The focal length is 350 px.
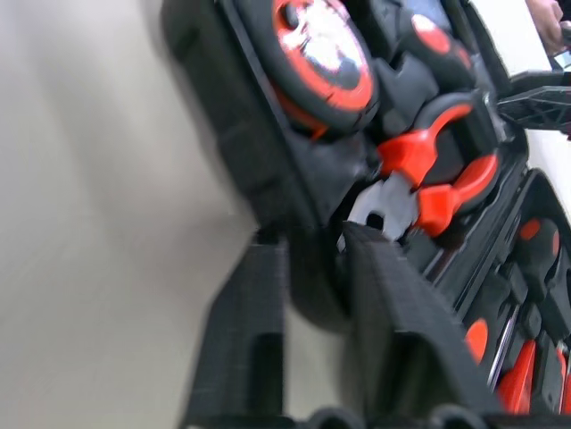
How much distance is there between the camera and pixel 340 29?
4.88 inches

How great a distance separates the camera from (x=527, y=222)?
0.737 ft

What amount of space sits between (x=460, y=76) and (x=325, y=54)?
9.8 centimetres

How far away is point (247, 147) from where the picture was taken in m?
0.100

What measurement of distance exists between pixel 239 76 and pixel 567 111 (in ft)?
0.789

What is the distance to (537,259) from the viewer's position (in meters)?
0.206

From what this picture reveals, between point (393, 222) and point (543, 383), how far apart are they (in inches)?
5.77

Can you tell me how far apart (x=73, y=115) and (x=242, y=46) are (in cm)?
4.8

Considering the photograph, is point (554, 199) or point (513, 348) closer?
point (513, 348)

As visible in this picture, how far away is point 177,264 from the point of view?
0.097 m

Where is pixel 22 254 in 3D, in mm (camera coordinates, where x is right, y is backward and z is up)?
(-58, -78, -9)

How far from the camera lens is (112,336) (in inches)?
3.31

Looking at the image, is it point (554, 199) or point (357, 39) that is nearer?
point (357, 39)

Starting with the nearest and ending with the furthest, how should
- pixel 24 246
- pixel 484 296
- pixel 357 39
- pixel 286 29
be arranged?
pixel 24 246 → pixel 286 29 → pixel 357 39 → pixel 484 296

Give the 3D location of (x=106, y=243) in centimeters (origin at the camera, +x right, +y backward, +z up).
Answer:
(-4.5, -8.8, -0.7)

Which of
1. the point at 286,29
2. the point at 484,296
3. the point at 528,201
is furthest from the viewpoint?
the point at 528,201

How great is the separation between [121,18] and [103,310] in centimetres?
8.5

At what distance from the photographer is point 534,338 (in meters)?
0.197

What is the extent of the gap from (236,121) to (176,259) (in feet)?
0.139

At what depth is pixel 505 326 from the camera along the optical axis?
0.169 m

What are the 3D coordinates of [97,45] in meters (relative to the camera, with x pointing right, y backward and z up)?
(-0.052, -0.098, 0.048)

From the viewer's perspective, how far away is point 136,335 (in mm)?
87

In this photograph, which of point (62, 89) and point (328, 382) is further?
point (328, 382)
